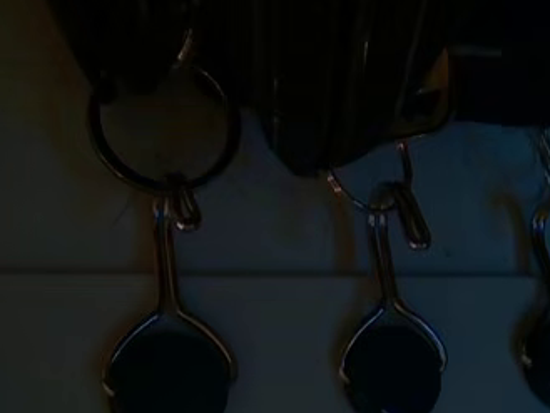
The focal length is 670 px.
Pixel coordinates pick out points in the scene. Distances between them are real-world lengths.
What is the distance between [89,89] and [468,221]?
8.4cm

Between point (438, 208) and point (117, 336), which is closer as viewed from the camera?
point (117, 336)

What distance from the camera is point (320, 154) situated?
95mm

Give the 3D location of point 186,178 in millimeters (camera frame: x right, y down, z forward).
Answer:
(-16, -5, 122)

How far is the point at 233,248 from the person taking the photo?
124 millimetres

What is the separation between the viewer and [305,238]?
0.130 meters

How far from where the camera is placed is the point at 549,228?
0.510 ft

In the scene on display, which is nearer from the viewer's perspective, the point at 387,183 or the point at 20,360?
the point at 20,360

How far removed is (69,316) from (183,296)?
0.065 feet

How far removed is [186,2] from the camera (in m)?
0.107

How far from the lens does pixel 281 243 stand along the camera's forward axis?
0.419 ft

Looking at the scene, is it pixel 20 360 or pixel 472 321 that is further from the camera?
pixel 472 321

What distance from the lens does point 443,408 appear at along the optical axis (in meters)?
0.130

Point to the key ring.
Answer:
[162,127]

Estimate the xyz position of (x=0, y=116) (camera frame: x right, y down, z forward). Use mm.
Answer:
(-47, -15, 113)

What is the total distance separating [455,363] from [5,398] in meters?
0.085

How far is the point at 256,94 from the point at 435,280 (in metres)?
0.072

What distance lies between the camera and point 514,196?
154 millimetres
